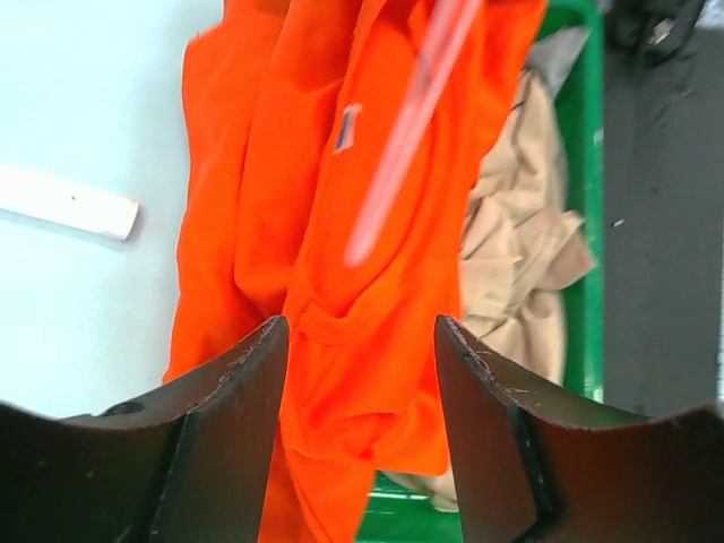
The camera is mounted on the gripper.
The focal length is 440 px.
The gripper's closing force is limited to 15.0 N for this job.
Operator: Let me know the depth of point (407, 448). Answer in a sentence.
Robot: The camera is 0.247 meters from point (407, 448).
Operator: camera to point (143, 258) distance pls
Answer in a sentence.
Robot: It's roughly 0.320 meters from the lens.
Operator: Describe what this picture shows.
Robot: A gripper with two dark fingers is at a bright orange-red cloth draped over a pale surface and a green bin that holds crumpled beige fabric.
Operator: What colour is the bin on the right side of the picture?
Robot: Green
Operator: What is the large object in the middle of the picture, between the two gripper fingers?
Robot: It is a crumpled piece of cloth that looks like a garment.
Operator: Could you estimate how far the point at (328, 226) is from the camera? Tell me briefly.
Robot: Somewhere near 0.228 meters.
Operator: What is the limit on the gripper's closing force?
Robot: 15.0 N
